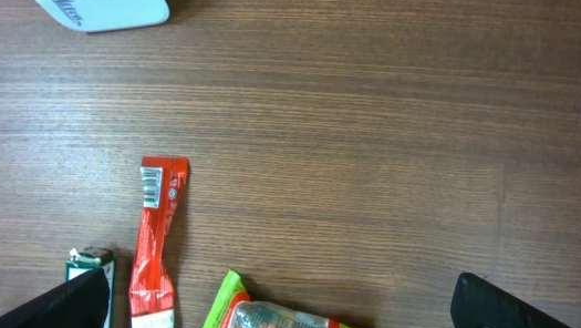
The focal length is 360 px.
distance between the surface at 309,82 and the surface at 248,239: 132 mm
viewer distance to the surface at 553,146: 279 mm
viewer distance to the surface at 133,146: 284 mm
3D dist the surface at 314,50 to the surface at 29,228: 271 mm
